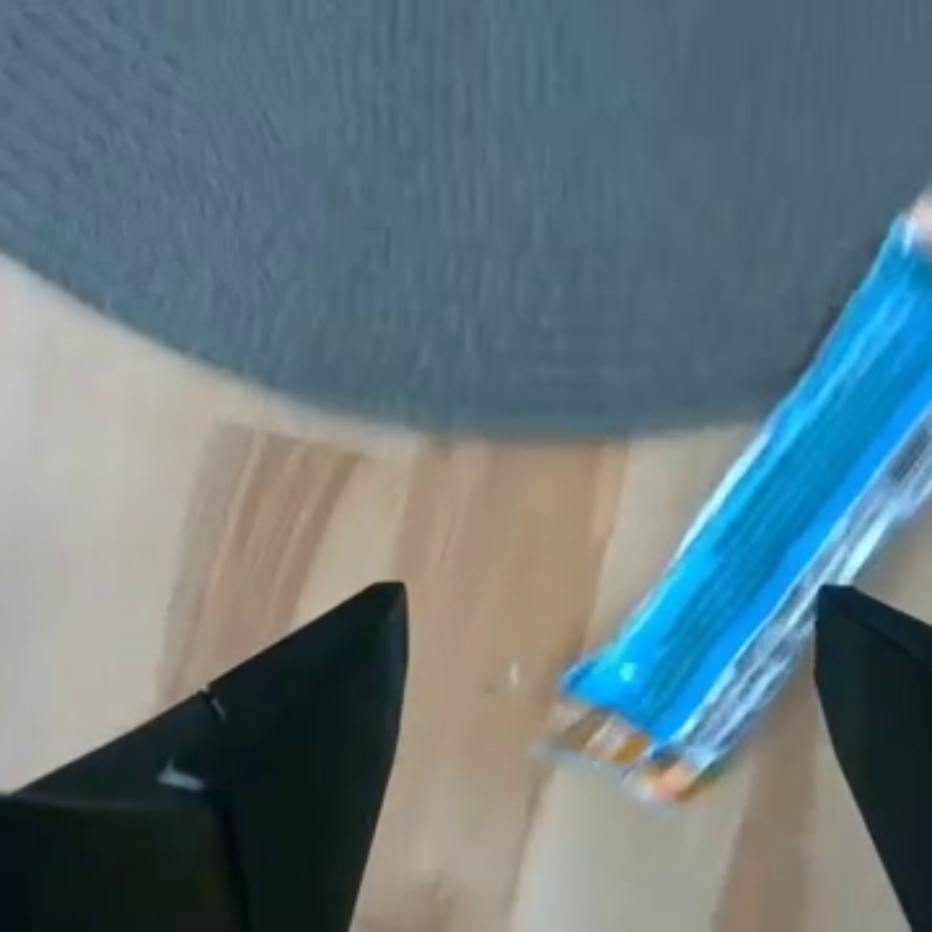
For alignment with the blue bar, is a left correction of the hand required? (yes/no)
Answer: No.
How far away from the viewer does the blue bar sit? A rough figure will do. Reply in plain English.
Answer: The blue bar sits about 7 in away.
